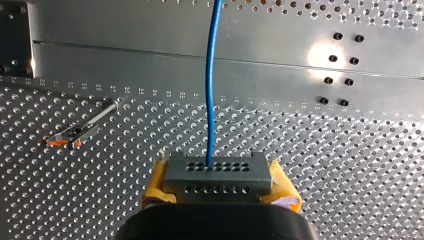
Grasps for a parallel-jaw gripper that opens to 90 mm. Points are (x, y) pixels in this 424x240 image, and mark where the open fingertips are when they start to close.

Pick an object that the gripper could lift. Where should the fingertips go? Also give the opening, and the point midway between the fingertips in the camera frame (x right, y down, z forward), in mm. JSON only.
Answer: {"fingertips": [[28, 130], [112, 140]], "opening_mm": 85, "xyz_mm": [-146, 7, 310]}

